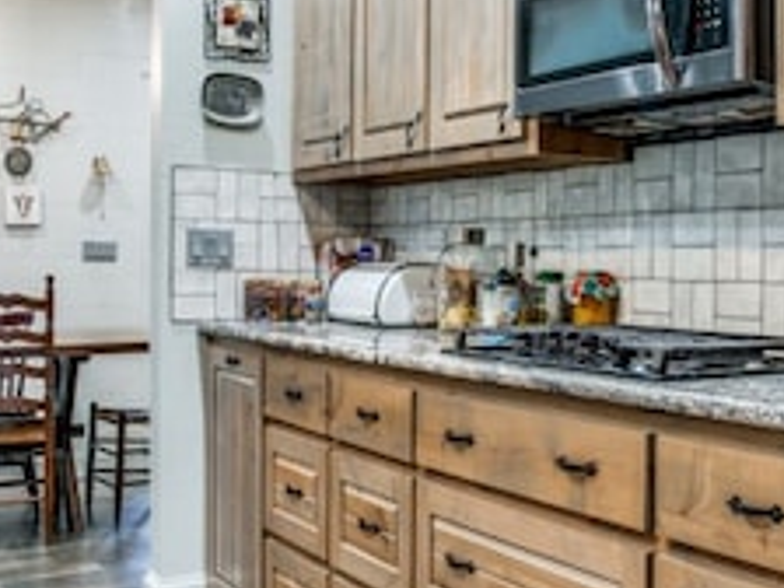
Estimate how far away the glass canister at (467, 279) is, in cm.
308.2
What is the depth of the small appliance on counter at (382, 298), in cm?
315.4
